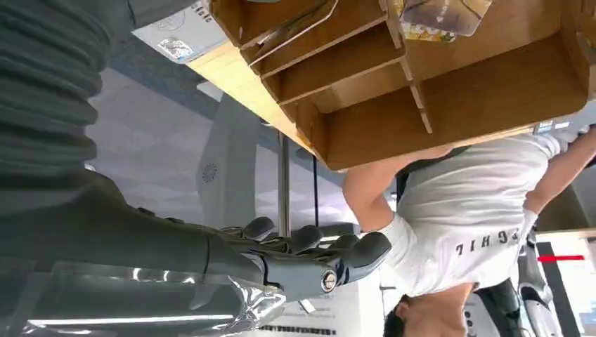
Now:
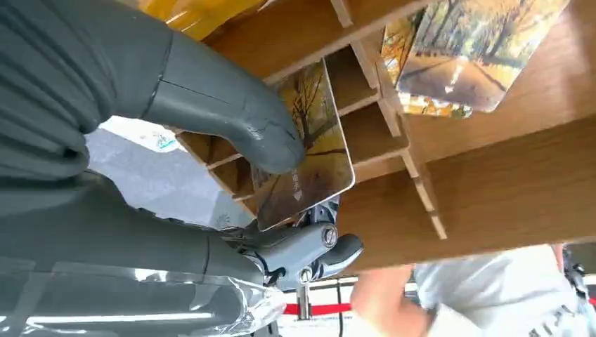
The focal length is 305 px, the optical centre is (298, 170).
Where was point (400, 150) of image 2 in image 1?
[399, 57]
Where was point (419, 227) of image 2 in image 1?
[411, 129]
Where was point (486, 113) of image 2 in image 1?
[466, 37]
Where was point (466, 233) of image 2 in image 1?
[446, 129]
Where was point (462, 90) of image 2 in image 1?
[449, 20]
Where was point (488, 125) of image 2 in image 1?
[468, 48]
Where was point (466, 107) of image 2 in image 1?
[451, 33]
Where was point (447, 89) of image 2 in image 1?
[438, 19]
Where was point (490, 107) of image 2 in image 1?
[469, 33]
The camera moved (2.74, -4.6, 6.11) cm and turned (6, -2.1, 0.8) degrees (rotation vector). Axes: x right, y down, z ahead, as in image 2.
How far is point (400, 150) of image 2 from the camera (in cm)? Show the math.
In image 1: (399, 57)
Lens distortion: small
With the camera's turn undone = (399, 57) rotated by (-6, 2.1, -0.8) degrees = (407, 89)
Parallax in y = 89 - 150 = -61 px
Pixels from centre = 89 - 170 = -81 px
Depth = (focal length * move down - pixels from centre * move ahead) / parallax = (305 * (-4.6) - (-81) * 6.11) / (-61) = (-1403 - (-494.91)) / (-61) = -908.09 / (-61) = 14.9 cm
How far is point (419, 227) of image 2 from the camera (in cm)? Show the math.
In image 1: (411, 129)
Lens distortion: small
With the camera's turn undone = (411, 129) rotated by (-6, 2.1, -0.8) degrees = (422, 159)
Parallax in y = 159 - 227 = -68 px
Pixels from centre = 159 - 170 = -11 px
Depth = (focal length * move down - pixels from centre * move ahead) / parallax = (305 * (-4.6) - (-11) * 6.11) / (-68) = (-1403 - (-67.21)) / (-68) = -1335.79 / (-68) = 19.6 cm
